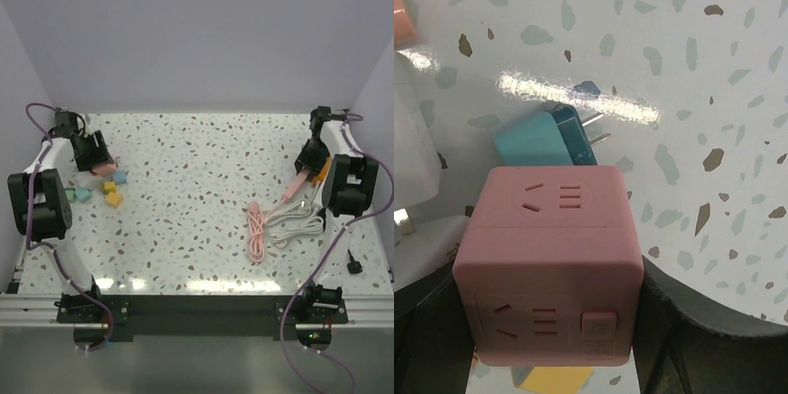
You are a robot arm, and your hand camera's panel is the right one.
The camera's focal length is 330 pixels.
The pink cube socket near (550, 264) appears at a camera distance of 97 millimeters.
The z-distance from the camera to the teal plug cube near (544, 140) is 164 millimeters.
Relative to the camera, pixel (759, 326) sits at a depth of 66 millimeters.
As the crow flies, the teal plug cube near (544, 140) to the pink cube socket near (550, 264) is 83 millimeters.
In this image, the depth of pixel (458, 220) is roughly 165 millimeters.
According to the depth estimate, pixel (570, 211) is 116 millimeters from the camera.
